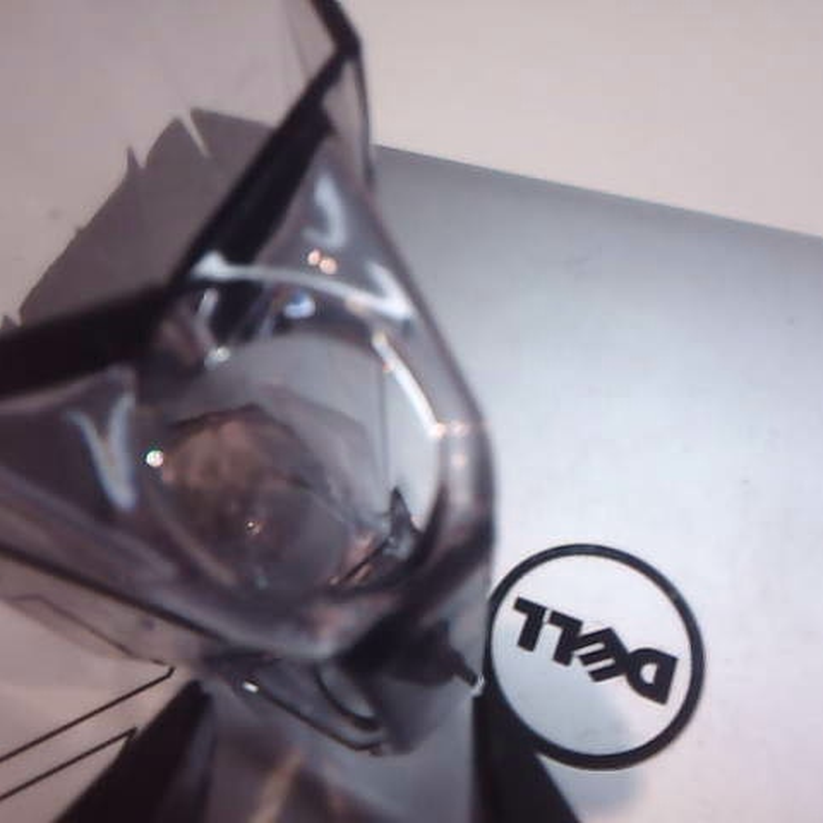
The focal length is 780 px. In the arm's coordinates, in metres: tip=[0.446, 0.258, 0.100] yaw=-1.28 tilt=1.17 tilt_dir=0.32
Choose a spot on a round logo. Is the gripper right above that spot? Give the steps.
Round logo: at (594, 650)
Going straight down, the gripper lands at: (389, 786)
Offset right in the image: about 0.037 m
Offset up in the image: about 0.022 m
Image right, in the arm's axes = (cos(yaw), sin(yaw)) = (cos(-1.28), sin(-1.28)) = (0.287, -0.958)
Image up, in the arm's axes = (-sin(yaw), cos(yaw)) = (0.958, 0.287)
Move = offset right * image right + offset up * image up = 0.037 * (0.287, -0.958) + 0.022 * (0.958, 0.287) = (0.032, -0.029) m
Goal = tip + move = (0.446, 0.258) + (0.032, -0.029) = (0.478, 0.229) m
Length of the move = sqrt(0.032^2 + (-0.029)^2) = 0.043 m
Lined up (within 0.02 m)? 0.043 >= 0.02, so no
